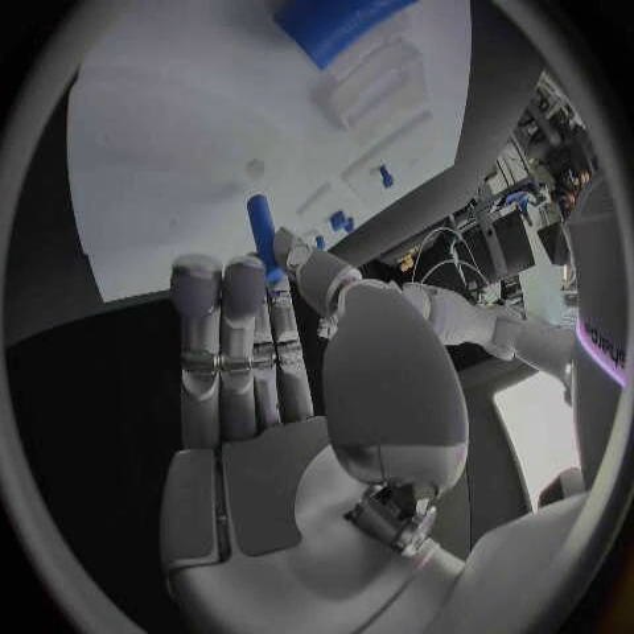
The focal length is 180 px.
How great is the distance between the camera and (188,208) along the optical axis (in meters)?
0.113

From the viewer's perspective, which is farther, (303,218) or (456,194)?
(456,194)

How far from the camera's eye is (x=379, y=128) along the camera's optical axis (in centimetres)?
12.0

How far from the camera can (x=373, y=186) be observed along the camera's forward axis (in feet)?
0.685

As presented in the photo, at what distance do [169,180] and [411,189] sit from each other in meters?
0.331

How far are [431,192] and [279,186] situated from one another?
32.5 centimetres

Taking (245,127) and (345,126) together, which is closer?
(245,127)

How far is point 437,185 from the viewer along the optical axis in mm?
260

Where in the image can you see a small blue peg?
(262,227)

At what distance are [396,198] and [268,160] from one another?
0.246 m

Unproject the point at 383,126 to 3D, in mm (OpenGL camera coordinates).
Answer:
(64, 138, -117)

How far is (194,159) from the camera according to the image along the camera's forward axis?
0.083m

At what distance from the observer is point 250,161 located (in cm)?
10.9

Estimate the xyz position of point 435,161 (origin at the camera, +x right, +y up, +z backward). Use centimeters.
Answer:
(17.8, 18.1, -18.4)

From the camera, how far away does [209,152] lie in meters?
0.086

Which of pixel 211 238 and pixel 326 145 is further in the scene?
pixel 211 238

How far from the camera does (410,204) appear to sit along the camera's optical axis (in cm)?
31.3

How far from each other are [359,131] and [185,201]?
152 millimetres
